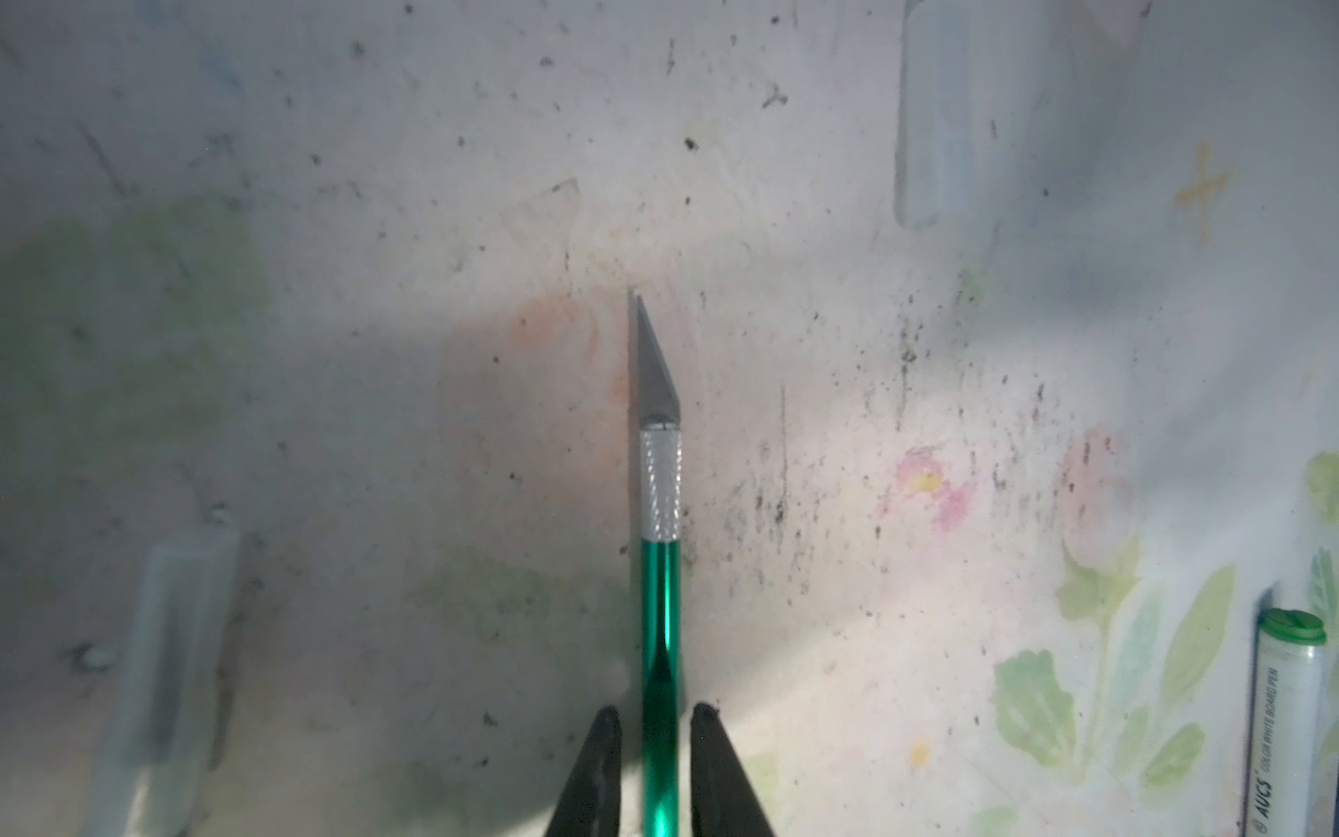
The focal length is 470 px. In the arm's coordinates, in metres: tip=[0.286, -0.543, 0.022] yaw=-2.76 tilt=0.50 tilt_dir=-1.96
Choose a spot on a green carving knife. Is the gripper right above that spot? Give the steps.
Green carving knife: pixel (657, 402)
Where the gripper would land: (656, 710)
Error right in the picture ≈ 0.001 m
Error up in the picture ≈ 0.058 m
Picture right, in the arm's axes = (cos(yaw), sin(yaw)) = (cos(-2.76), sin(-2.76)) = (-0.928, -0.372)
Picture up, in the arm's axes = (-sin(yaw), cos(yaw)) = (0.372, -0.928)
Move = error right * picture right + error up * picture up = 0.001 * (-0.928, -0.372) + 0.058 * (0.372, -0.928) = (0.021, -0.054) m
New position = tip + move = (0.286, -0.543) + (0.021, -0.054) = (0.307, -0.597) m
Distance to move = sqrt(0.021^2 + (-0.054)^2) = 0.058 m
Lined up (within 0.02 m)? 0.058 >= 0.02, so no
